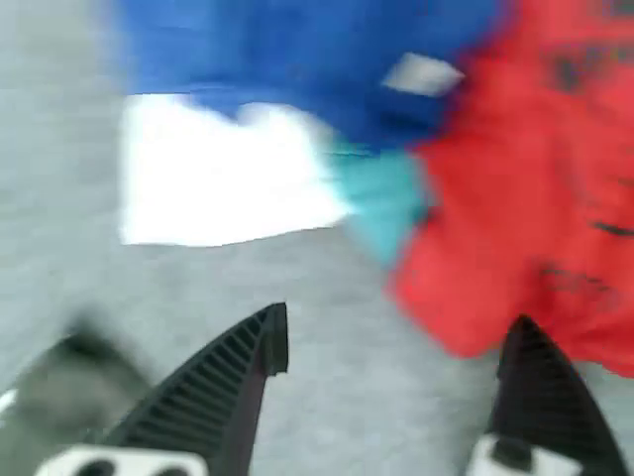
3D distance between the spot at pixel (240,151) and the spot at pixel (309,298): 9.4 centimetres
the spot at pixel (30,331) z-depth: 28.9 centimetres
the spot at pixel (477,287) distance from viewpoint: 22.4 centimetres
